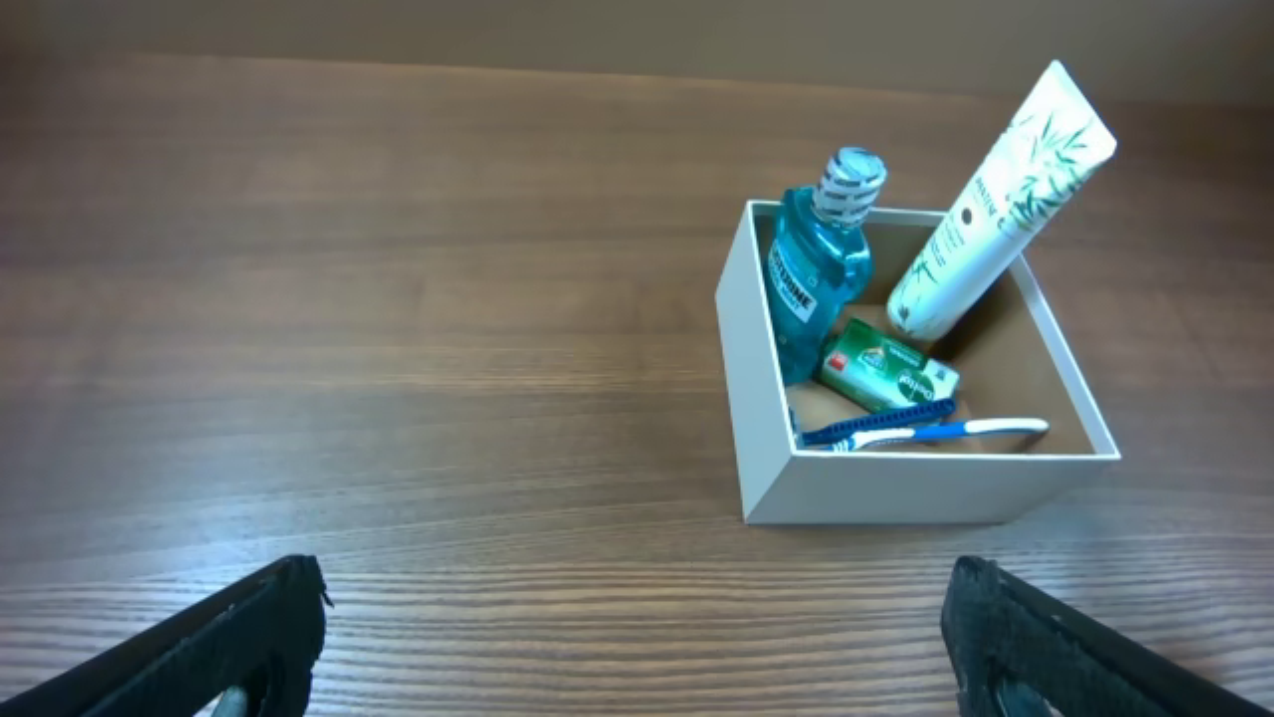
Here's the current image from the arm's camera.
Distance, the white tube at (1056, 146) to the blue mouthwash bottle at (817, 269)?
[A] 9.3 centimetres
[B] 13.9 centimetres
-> [B]
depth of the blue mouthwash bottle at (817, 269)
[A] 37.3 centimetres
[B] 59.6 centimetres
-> [A]
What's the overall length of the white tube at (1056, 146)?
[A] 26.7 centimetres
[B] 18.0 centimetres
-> [B]
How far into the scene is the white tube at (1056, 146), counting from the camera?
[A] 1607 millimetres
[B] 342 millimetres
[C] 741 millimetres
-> [B]
